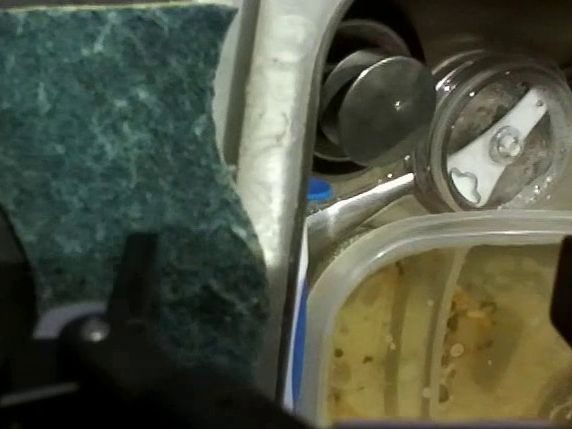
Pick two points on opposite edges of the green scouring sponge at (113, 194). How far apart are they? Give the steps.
Real size ~ 6.2 cm
Edges: (0, 208), (234, 181)
Size in the image = sqrt((234 - 0)**2 + (208 - 181)**2) = 236 px
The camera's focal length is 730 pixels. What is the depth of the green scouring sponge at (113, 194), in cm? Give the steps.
Depth = focal length * real size / size in the image = 730 * 6.2 / 236 = 19.2 cm
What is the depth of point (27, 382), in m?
0.111
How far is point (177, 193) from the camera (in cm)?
19.7
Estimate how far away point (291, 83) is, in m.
0.219
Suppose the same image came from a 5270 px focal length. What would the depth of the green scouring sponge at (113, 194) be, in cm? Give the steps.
Depth = focal length * real size / size in the image = 5270 * 6.2 / 236 = 138.4 cm
